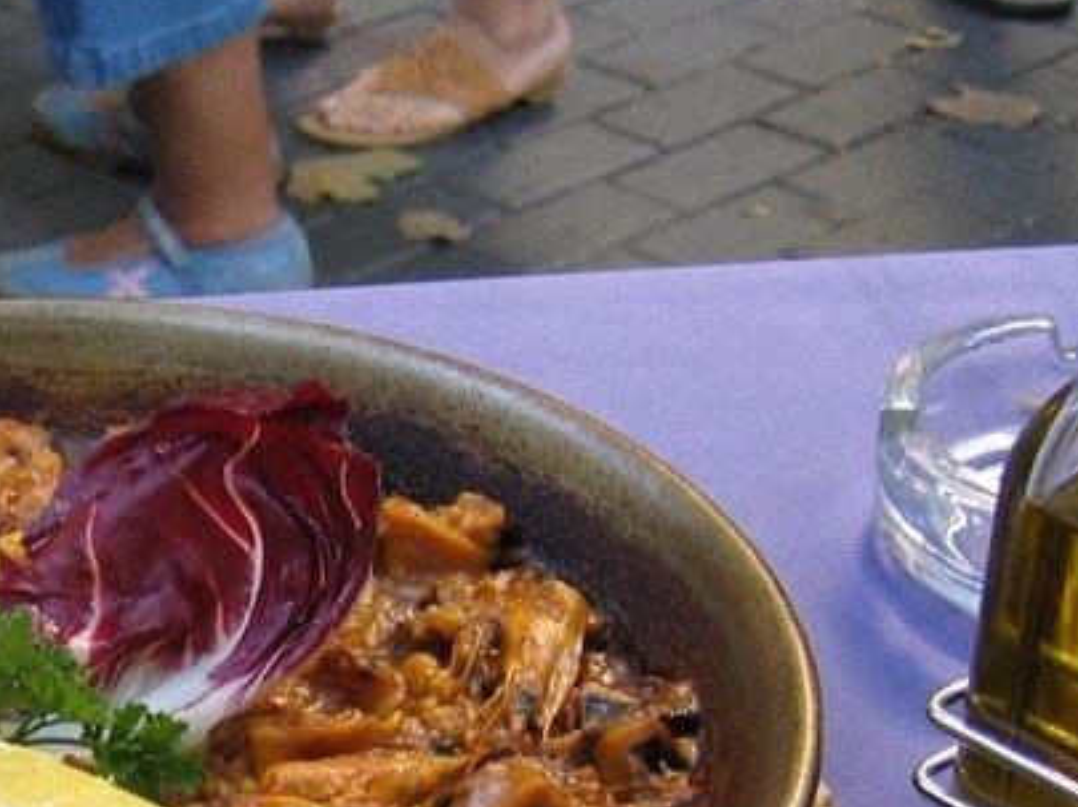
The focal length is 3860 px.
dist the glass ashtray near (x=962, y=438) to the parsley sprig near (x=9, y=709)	12.2in
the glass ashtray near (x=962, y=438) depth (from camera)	39.0in
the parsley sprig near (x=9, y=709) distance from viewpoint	32.0in
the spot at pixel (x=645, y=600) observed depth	33.9in
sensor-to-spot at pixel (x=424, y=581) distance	35.4in
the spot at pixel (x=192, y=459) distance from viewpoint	34.0in
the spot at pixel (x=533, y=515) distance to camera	35.4in
